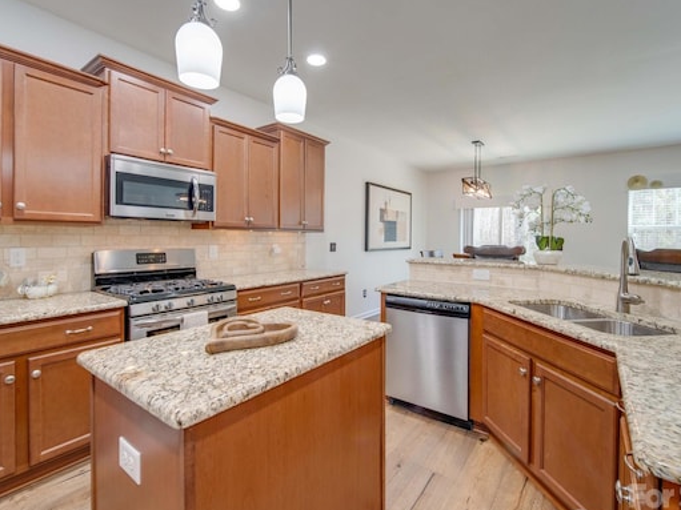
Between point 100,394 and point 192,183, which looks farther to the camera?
point 192,183

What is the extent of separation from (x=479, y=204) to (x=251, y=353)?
6.32 m

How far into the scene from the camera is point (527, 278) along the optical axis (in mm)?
2563

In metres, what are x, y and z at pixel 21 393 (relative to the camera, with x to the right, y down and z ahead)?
(-1.56, 0.68, 1.73)

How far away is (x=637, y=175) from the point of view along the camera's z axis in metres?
5.18

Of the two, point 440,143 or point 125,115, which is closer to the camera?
point 125,115

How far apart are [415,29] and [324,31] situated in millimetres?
614

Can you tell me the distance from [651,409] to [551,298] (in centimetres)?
159

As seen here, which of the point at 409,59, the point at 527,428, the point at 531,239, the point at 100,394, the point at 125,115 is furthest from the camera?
the point at 531,239

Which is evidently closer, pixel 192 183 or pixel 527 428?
pixel 527 428

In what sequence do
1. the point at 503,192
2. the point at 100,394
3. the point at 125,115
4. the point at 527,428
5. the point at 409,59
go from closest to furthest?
the point at 100,394, the point at 527,428, the point at 125,115, the point at 409,59, the point at 503,192

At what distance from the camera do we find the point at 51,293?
214cm

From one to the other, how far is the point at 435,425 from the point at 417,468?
0.50 metres

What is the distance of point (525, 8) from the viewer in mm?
2053

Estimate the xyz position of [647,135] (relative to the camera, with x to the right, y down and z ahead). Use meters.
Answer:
(4.02, -1.58, 4.49)

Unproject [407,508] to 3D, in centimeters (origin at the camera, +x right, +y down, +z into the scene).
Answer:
(33, 123, 174)

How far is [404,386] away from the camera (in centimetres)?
260

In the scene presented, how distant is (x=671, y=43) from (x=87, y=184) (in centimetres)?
404

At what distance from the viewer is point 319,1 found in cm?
201

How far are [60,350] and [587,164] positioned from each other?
6.92 meters

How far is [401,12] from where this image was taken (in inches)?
82.9

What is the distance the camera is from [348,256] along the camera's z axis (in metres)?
4.95

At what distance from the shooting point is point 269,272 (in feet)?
12.1
